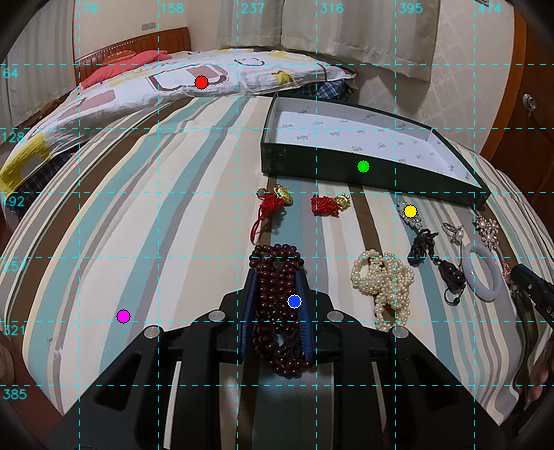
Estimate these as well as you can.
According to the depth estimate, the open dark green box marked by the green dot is 19.3 centimetres from the camera.
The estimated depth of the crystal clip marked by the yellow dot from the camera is 18.1 centimetres.
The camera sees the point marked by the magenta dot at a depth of 10.4 centimetres.
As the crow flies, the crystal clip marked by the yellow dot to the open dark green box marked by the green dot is 6.5 centimetres.
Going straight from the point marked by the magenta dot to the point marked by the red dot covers 65.6 centimetres.
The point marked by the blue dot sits 10.5 centimetres from the camera.
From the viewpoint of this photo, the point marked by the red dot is 51.8 centimetres away.
